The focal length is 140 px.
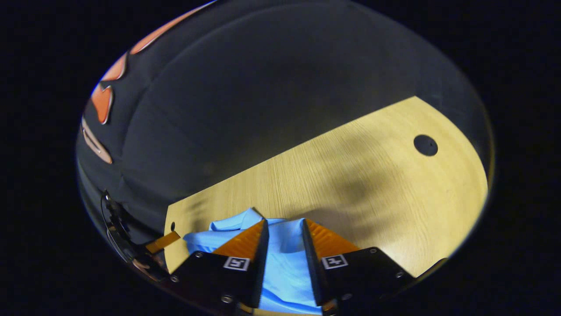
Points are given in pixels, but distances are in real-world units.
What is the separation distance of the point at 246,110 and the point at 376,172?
0.735 ft

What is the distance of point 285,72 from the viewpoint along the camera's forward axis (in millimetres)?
145

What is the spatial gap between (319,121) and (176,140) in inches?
10.56

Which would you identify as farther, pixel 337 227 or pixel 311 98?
pixel 311 98

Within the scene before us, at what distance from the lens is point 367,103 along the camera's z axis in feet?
0.684

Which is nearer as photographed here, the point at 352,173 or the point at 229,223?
the point at 352,173

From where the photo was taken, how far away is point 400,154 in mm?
172

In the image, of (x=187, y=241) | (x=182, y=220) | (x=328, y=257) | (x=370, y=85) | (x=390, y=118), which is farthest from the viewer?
(x=182, y=220)

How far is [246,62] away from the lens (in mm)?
124

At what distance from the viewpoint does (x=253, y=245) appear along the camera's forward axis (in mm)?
93

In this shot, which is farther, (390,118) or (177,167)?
(177,167)

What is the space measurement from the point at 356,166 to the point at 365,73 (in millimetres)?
175

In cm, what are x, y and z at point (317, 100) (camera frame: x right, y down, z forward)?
(5.6, -10.6, 19.3)

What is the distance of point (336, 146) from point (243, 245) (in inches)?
9.29

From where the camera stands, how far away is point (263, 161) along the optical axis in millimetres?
325

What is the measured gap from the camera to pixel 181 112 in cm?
16.2

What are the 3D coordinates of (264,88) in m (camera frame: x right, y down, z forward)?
(-0.023, -0.109, 0.163)

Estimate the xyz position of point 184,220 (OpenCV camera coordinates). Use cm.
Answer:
(-34.1, 23.6, 36.5)

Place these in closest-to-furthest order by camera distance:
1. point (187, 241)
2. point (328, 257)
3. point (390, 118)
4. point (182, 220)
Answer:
point (328, 257) → point (390, 118) → point (187, 241) → point (182, 220)

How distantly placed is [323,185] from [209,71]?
0.251 meters

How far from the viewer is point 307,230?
0.399 ft

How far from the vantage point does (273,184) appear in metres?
0.274

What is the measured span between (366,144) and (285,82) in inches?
7.06
